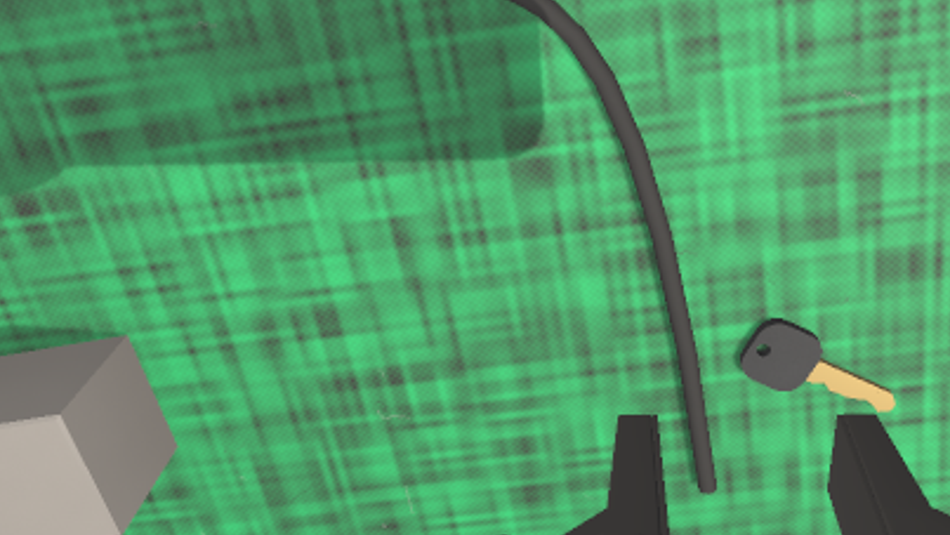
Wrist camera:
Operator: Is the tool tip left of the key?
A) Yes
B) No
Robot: A
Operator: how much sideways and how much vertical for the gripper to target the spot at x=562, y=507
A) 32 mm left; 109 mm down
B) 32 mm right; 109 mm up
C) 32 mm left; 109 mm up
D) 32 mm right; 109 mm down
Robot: A
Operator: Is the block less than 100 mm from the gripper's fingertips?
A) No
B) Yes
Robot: A
